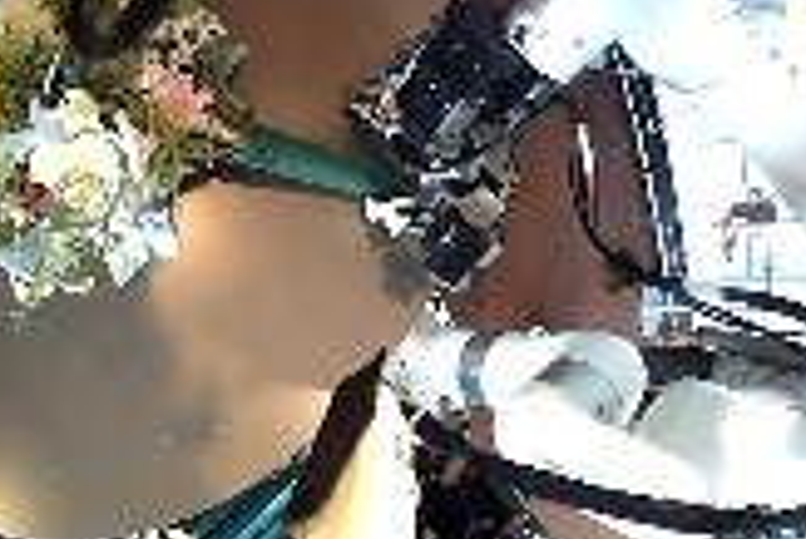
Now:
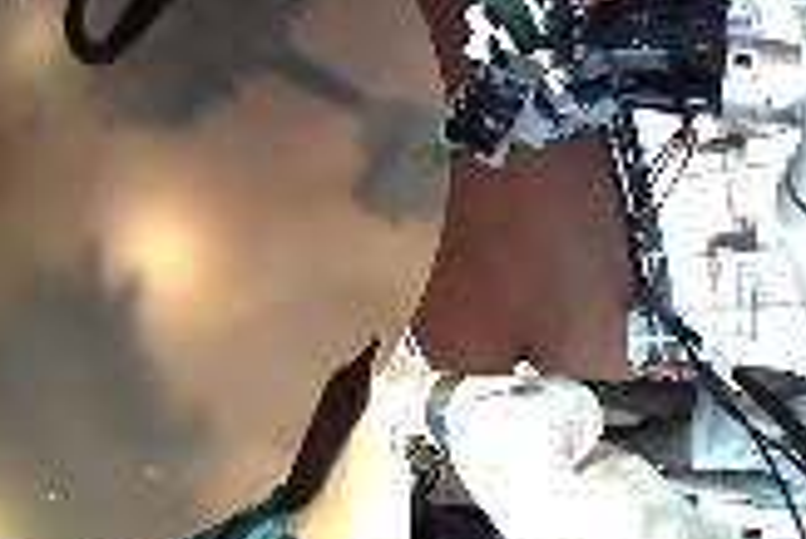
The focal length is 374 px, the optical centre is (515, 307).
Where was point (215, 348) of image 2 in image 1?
[233, 303]
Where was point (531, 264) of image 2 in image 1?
[546, 229]
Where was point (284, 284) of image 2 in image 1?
[308, 234]
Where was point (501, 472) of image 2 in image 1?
[548, 431]
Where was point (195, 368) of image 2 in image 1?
[212, 325]
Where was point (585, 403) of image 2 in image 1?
[631, 360]
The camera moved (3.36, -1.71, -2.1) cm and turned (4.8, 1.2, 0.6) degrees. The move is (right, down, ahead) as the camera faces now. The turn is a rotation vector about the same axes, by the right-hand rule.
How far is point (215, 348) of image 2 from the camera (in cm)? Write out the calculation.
Same point in image 1: (233, 303)
Lens distortion: too large to triangulate
Depth ≈ 29.9 cm
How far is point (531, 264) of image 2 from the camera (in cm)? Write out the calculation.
Same point in image 1: (546, 229)
Lens distortion: small
With the camera's turn undone = (546, 229) rotated by (-4.8, -1.2, -0.6) degrees = (537, 261)
Parallax in x = 537 − 531 = 6 px, too small to triangulate
Depth ≈ 204.3 cm
